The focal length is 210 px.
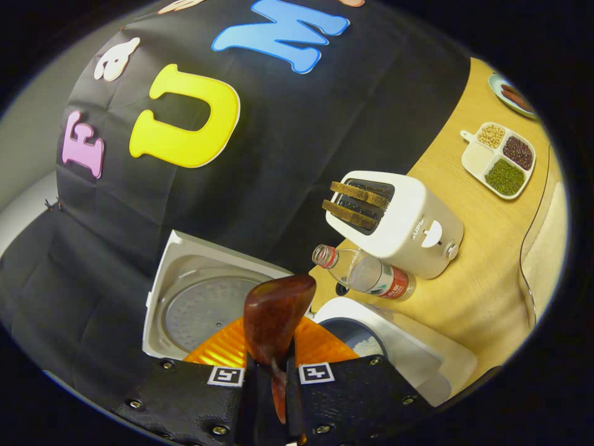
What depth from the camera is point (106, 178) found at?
0.43 m

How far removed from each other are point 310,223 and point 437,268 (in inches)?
15.45

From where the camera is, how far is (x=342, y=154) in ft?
1.56

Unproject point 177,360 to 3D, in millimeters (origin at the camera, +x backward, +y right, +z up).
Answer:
(-56, -49, -69)

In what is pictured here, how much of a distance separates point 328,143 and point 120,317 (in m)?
1.20

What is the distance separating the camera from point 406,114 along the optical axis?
403 millimetres

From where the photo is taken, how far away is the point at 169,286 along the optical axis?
188mm

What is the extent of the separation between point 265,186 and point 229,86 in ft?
1.04

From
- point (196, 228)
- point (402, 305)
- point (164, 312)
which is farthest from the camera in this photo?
point (196, 228)

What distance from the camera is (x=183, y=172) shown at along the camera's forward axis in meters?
0.47

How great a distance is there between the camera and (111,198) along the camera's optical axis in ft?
1.54

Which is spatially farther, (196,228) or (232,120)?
(196,228)

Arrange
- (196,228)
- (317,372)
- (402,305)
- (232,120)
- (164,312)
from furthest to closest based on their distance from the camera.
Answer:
(196,228)
(232,120)
(402,305)
(164,312)
(317,372)

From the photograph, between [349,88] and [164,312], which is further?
[349,88]

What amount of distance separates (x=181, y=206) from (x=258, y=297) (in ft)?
1.85

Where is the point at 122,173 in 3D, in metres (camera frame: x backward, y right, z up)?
(-0.444, -0.544, 0.187)

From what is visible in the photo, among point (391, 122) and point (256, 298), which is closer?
point (256, 298)

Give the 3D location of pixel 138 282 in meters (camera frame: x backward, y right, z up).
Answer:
(-0.581, -0.613, -0.270)

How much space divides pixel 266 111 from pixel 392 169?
0.37 metres

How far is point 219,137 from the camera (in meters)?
0.43

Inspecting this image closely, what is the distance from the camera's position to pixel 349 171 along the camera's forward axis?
0.50 m

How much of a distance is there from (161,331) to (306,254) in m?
0.52

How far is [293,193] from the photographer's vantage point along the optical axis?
1.754ft
